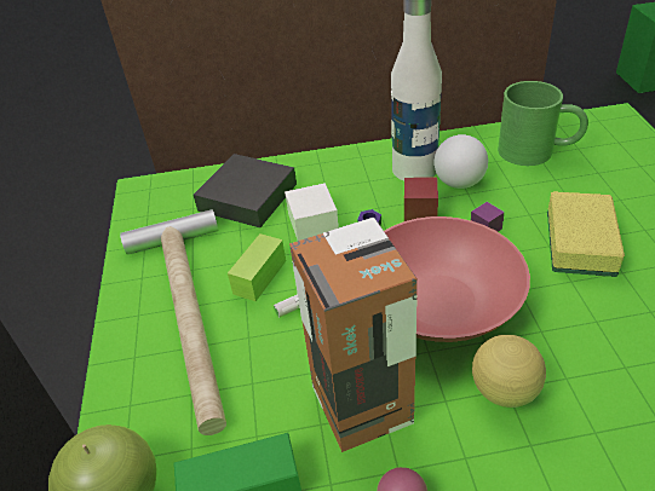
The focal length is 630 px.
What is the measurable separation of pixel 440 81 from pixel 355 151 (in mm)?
181

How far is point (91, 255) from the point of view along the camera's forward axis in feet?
5.805

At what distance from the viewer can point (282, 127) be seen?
3.929 ft

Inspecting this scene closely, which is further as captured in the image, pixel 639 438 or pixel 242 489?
pixel 639 438

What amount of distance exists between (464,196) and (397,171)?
0.306 ft

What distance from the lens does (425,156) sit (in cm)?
79.3

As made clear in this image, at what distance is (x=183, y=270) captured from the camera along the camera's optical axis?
0.694 meters

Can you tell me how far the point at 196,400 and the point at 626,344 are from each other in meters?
0.409

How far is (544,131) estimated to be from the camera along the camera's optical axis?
0.791 metres

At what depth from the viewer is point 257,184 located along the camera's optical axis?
2.605ft

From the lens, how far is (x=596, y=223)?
0.685 m

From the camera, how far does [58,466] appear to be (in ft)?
1.577

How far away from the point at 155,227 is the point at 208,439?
28.5cm

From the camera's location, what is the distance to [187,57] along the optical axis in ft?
3.545

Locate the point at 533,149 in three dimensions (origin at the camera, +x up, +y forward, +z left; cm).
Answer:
(12.4, 80.8, -26.5)

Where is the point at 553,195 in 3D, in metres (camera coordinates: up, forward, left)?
(0.058, 0.726, -0.262)

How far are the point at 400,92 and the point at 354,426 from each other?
15.76 inches

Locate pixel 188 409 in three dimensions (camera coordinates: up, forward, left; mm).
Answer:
(-152, 589, 129)

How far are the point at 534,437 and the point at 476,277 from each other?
0.619ft
